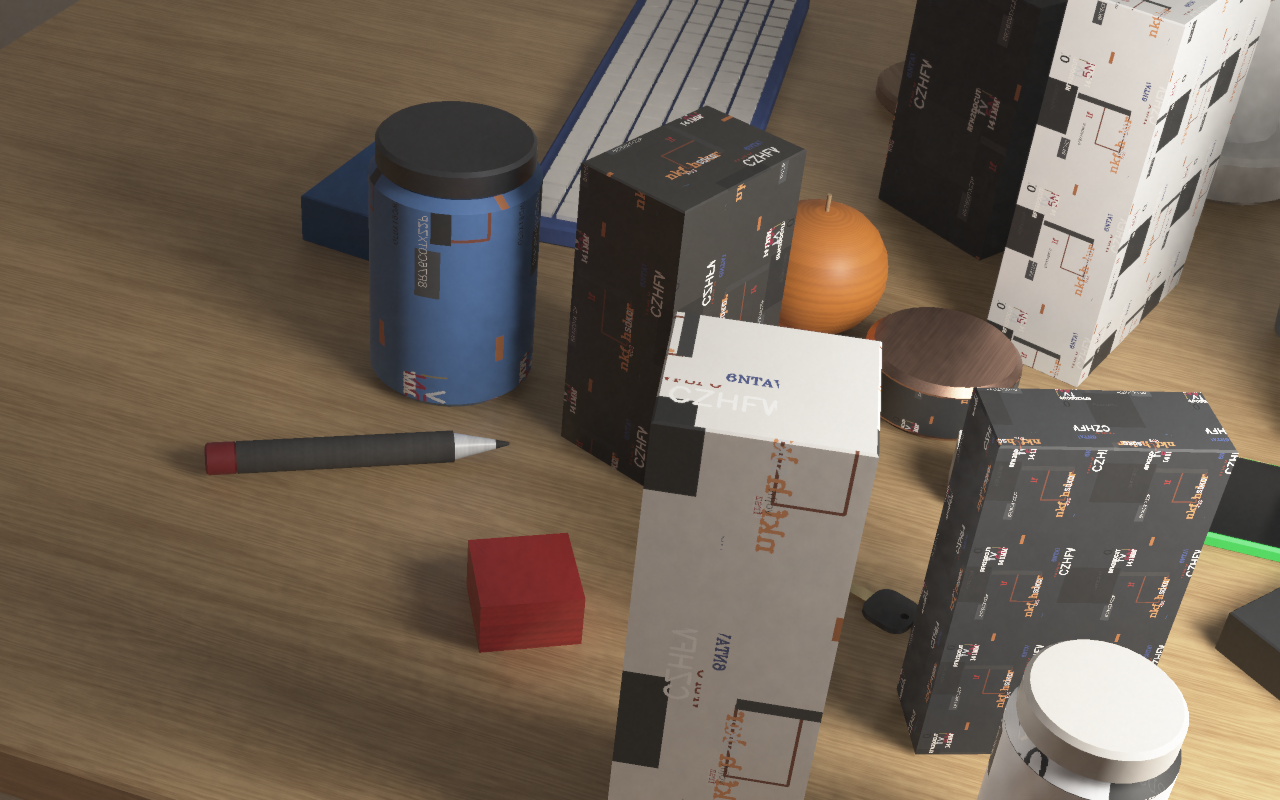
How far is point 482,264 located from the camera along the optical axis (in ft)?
2.629

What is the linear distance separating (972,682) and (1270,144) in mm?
618

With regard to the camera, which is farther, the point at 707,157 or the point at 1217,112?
the point at 1217,112

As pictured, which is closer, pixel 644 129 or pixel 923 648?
pixel 923 648

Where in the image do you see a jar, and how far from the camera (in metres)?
(1088, 728), 0.547 metres

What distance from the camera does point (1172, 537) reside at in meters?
0.624

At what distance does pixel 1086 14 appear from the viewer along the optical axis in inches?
32.33

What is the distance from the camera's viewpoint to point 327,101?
1126 mm

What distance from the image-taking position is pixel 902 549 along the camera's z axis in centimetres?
79.4

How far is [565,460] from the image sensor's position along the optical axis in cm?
82.7

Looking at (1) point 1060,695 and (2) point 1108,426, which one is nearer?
(1) point 1060,695

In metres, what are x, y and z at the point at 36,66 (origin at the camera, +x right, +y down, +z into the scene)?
(-0.417, -0.231, 1.131)

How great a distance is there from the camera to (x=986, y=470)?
604mm

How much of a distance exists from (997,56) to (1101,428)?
0.419 meters

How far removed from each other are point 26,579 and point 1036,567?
0.436 m

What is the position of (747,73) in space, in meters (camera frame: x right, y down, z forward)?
(0.078, -0.236, 1.183)

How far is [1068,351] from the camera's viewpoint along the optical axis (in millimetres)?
913

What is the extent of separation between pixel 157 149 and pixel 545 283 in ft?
0.936
